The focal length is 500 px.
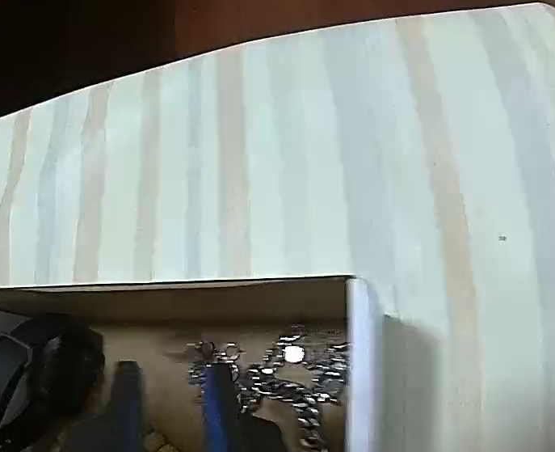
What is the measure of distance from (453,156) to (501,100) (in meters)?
0.036

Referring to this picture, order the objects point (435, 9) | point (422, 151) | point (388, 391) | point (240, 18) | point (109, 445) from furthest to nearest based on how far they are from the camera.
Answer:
1. point (240, 18)
2. point (435, 9)
3. point (422, 151)
4. point (388, 391)
5. point (109, 445)

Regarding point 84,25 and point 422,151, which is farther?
point 84,25

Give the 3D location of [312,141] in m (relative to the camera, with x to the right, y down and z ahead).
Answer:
(0.017, -0.038, 0.227)

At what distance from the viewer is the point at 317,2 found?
810mm

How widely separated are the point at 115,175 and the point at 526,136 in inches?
8.06

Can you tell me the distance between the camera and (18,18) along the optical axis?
3.473 feet

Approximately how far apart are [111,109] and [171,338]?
0.452 feet

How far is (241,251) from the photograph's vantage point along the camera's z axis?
0.727 ft

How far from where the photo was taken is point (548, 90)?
194 mm

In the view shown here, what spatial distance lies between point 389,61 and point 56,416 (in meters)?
0.231

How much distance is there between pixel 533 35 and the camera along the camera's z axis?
0.203 meters

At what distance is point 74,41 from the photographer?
95.7 centimetres

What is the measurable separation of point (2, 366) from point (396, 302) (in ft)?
0.545

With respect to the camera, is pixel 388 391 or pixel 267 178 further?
pixel 267 178

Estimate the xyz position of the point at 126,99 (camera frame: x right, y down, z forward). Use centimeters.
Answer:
(-8.4, -7.3, 26.8)

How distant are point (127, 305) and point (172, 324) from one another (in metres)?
0.040

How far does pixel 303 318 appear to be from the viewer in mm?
194

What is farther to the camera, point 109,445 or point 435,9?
point 435,9

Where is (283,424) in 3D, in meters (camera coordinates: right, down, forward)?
(0.005, 0.080, 0.191)

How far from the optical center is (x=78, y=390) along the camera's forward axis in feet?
0.699

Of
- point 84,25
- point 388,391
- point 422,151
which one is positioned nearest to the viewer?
point 388,391

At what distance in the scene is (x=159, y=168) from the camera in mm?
248
